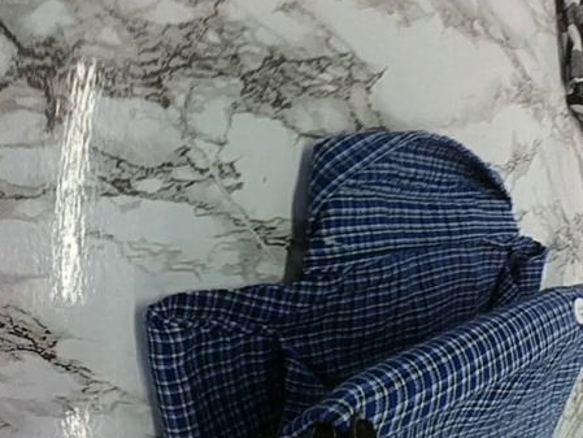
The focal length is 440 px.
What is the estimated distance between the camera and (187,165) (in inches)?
6.10

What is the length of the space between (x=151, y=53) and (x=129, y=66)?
1.0 centimetres

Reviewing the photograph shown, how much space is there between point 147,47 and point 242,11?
0.151 ft

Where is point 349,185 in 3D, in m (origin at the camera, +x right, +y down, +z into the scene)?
(0.026, -0.015, 0.191)

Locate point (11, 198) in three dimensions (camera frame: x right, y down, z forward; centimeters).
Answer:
(-8.7, -0.6, 11.7)

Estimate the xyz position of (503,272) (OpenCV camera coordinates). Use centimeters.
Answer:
(13.5, 3.5, 25.7)

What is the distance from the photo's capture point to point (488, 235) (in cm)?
25.0

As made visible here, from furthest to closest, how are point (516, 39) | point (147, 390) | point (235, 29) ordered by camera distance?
point (516, 39) → point (235, 29) → point (147, 390)

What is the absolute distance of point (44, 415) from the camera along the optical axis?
120mm

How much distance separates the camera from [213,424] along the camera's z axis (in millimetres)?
150

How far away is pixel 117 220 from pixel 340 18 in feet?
0.469

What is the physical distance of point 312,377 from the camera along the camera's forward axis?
17.3 centimetres

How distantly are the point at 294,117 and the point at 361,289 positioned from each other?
0.081m

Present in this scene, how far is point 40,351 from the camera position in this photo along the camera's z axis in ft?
0.399

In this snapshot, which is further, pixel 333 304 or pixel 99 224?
pixel 333 304

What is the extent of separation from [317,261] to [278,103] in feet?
0.223

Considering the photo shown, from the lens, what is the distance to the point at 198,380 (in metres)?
0.149

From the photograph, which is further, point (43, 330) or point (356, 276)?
point (356, 276)

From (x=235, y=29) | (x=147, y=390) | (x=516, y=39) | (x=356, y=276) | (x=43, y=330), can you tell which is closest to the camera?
(x=43, y=330)

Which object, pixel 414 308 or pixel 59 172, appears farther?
pixel 414 308

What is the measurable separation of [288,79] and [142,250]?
9.4cm

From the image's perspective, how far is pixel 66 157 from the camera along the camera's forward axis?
0.128 m

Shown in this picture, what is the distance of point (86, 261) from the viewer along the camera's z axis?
13.3 centimetres
